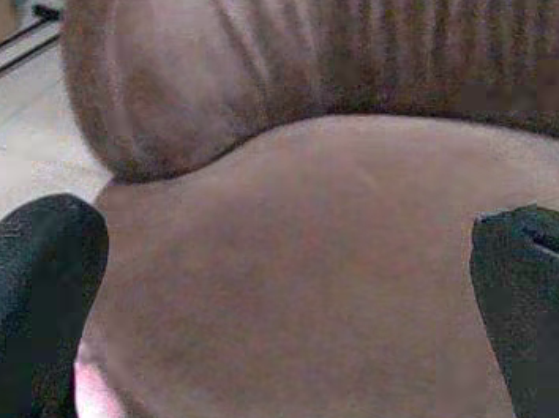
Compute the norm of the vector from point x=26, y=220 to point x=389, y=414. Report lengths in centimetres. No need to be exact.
48 centimetres or so.

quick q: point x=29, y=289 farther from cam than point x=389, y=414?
No.

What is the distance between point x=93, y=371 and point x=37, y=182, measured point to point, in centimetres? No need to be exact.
Around 89 centimetres, point to point.

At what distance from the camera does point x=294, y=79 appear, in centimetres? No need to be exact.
83 centimetres from the camera.

